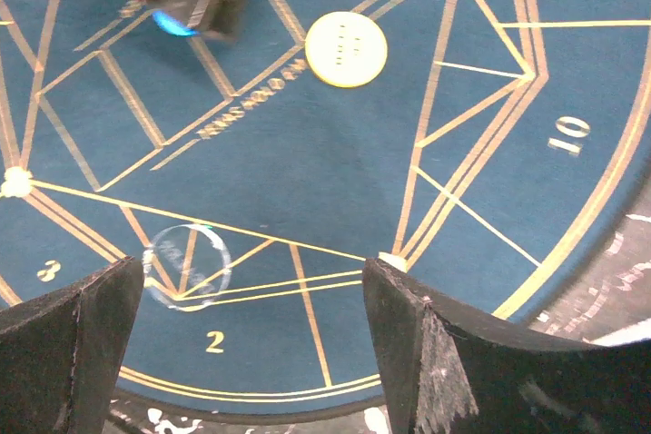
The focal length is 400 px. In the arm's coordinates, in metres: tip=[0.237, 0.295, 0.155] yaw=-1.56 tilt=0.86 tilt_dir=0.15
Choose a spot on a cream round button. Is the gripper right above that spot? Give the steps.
Cream round button: pixel (345, 43)
Where the gripper would land: (286, 240)
Error right in the picture ≈ 0.040 m
Error up in the picture ≈ 0.134 m
Picture right, in the arm's axes = (cos(yaw), sin(yaw)) = (cos(-1.56), sin(-1.56)) = (0.011, -1.000)
Picture up, in the arm's axes = (-sin(yaw), cos(yaw)) = (1.000, 0.011)
Move = error right × picture right + error up × picture up = 0.040 × (0.011, -1.000) + 0.134 × (1.000, 0.011) = (0.134, -0.039) m
Goal = tip + move = (0.237, 0.295) + (0.134, -0.039) = (0.371, 0.256) m
Distance to move = √(0.134² + (-0.039)²) = 0.140 m
Lined up (within 0.02 m)? 0.140 ≥ 0.02, so no
